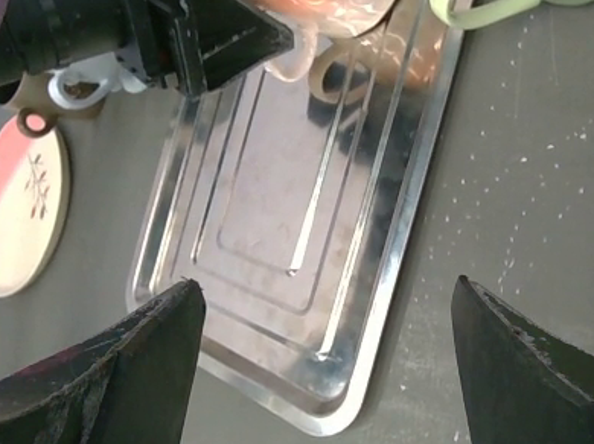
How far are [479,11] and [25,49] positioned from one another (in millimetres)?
230

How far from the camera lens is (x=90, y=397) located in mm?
84

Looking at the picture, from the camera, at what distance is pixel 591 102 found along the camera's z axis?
300 millimetres

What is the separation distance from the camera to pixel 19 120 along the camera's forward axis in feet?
1.85

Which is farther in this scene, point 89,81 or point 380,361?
point 89,81

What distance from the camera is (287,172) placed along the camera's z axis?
0.44 meters

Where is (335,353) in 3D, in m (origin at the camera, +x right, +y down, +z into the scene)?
(0.026, 0.085, 0.385)

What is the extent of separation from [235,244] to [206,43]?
171 millimetres

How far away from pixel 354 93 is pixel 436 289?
148 millimetres

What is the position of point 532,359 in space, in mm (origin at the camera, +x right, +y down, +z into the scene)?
(37, 22, 92)

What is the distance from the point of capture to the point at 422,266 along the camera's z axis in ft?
1.16

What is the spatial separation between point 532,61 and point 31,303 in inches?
22.06

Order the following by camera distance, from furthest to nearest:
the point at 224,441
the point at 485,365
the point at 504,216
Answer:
1. the point at 224,441
2. the point at 504,216
3. the point at 485,365

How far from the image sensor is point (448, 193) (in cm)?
34.8

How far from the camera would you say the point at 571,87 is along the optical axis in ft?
1.01

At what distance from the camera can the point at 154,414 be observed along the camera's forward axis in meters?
0.11

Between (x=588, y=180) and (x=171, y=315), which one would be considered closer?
(x=171, y=315)

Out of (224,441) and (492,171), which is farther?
(224,441)

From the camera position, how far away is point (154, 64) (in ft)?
1.08

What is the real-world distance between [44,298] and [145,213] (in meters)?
0.18

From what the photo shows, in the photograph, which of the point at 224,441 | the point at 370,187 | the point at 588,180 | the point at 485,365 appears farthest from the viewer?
the point at 224,441

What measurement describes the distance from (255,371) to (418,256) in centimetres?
15.1

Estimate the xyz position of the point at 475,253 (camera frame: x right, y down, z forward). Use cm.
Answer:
(10.2, 1.8, 33.2)
